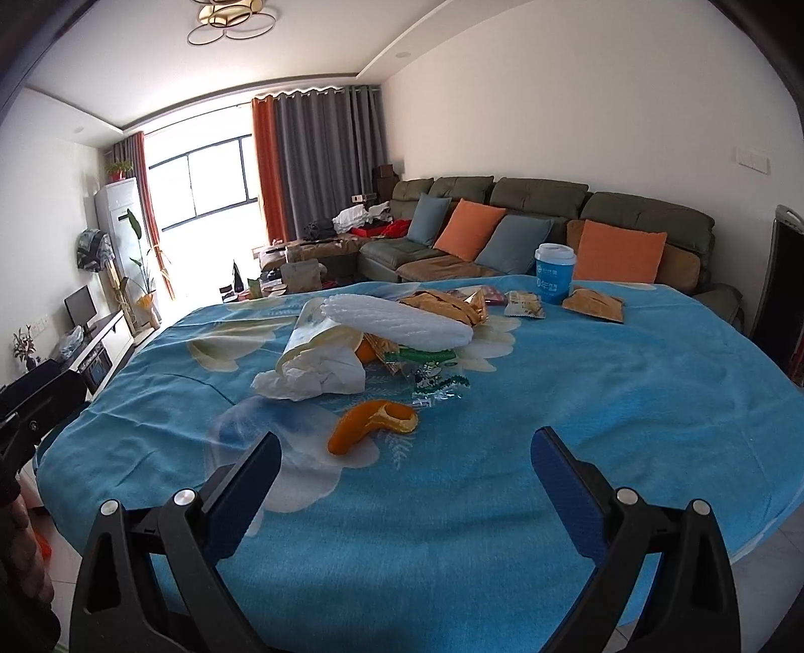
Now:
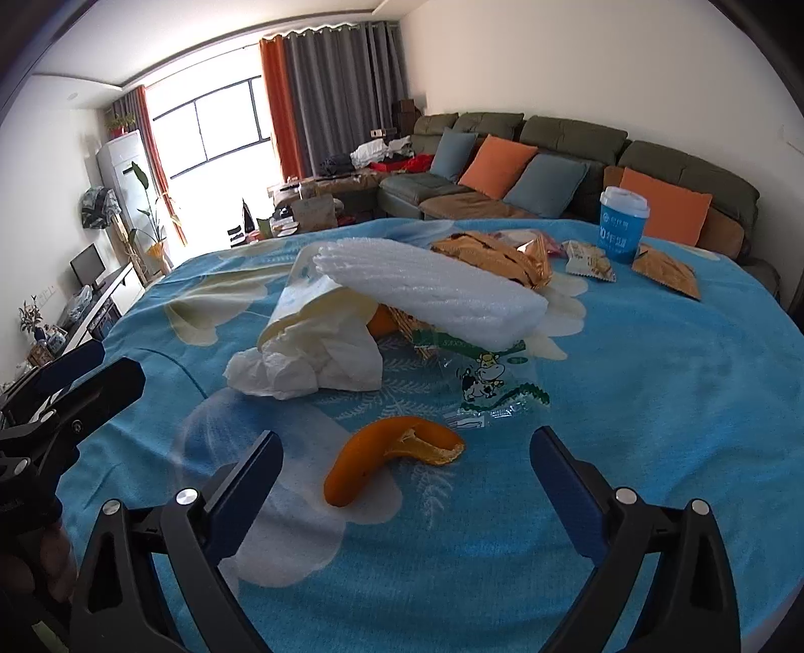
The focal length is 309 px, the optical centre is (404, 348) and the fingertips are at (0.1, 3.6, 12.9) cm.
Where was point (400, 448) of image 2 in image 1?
[376, 420]
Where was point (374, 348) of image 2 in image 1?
[360, 366]
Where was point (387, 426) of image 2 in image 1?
[368, 405]
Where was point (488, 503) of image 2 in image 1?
[436, 452]
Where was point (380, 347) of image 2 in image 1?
[364, 367]
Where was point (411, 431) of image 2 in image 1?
[383, 409]
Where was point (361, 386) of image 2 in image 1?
[350, 390]
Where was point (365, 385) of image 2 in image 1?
[353, 390]
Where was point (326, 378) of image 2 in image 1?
[327, 386]
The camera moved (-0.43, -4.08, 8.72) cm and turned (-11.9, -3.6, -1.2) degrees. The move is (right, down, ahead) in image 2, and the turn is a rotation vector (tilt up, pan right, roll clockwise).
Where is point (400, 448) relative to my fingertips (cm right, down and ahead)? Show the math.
Match in image 1: (376, 420)
Lens distortion: small
With the camera's turn undone = (376, 420) rotated by (11.9, 3.6, 1.2) degrees = (395, 354)
Parallax in y = 354 - 448 = -94 px
Pixels from centre = 354 - 348 = 6 px
Depth = (focal length * move down - pixels from centre * move ahead) / parallax = (309 * (-4.08) - 6 * 8.72) / (-94) = (-1260.72 - 52.32) / (-94) = -1313.04 / (-94) = 14.0 cm
Right of the camera: about -0.2 cm
Down from the camera: about 4.7 cm
From the fingertips = (right, down, depth) - fingertips = (-0.2, 4.7, 14.0) - (0.1, 3.6, 12.9) = (-0.3, 1.1, 1.1) cm
If I closed now, would that point be between the fingertips? maybe
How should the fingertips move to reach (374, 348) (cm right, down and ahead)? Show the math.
Match in image 1: (360, 366)
Lens distortion: small
With the camera's turn undone = (360, 366) rotated by (11.9, 3.6, 1.2) degrees = (380, 301)
Parallax in y = 301 - 348 = -47 px
Pixels from centre = 301 - 348 = -47 px
Depth = (focal length * move down - pixels from centre * move ahead) / parallax = (309 * (-4.08) - (-47) * 8.72) / (-47) = (-1260.72 - (-409.84)) / (-47) = -850.88 / (-47) = 18.1 cm
Right of the camera = (x - centre x) * depth / focal length = (374 - 404) * 18.1 / 309 = -1.8 cm
Down from the camera = (y - centre y) * depth / focal length = (348 - 348) * 18.1 / 309 = 0.0 cm
From the fingertips = (right, down, depth) - fingertips = (-1.8, 0.0, 18.1) - (0.1, 3.6, 12.9) = (-1.9, -3.6, 5.2) cm
If I closed now, would that point be between the fingertips? no
